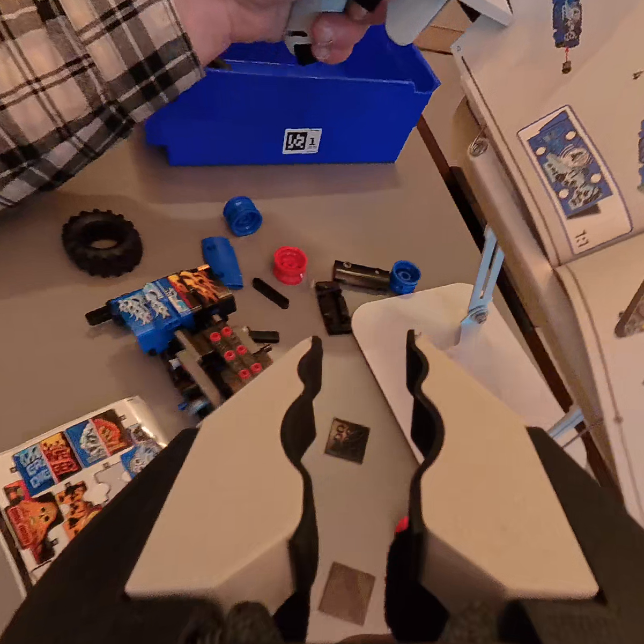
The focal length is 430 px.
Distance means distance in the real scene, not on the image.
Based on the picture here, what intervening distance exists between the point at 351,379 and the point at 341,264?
0.407ft

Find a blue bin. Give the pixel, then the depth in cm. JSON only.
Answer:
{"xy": [295, 111], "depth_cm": 46.1}

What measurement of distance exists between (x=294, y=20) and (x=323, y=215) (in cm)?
17.2

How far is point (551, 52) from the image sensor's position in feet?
0.858

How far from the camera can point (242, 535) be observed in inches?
2.65

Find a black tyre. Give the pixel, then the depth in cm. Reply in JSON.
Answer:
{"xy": [102, 242], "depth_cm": 40.6}

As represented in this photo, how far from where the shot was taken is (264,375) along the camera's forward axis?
0.112 m

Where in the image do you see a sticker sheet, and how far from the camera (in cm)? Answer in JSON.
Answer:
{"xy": [67, 473], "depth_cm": 29.2}

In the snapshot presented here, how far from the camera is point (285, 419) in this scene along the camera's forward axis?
9.4cm

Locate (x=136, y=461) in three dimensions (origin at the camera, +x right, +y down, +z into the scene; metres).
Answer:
(-0.126, 0.101, 0.303)

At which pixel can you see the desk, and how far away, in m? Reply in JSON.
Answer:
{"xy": [17, 356], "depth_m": 0.335}

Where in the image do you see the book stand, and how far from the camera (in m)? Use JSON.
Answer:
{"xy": [395, 349], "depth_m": 0.398}

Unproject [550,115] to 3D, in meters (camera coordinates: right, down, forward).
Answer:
(0.131, -0.113, 0.251)

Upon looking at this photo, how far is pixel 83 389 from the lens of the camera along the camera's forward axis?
0.329 m

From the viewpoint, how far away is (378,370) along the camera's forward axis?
0.381 m

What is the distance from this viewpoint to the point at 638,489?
16.8 cm

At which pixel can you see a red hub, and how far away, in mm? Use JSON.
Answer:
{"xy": [290, 265], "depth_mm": 419}

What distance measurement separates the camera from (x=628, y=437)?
6.77 inches
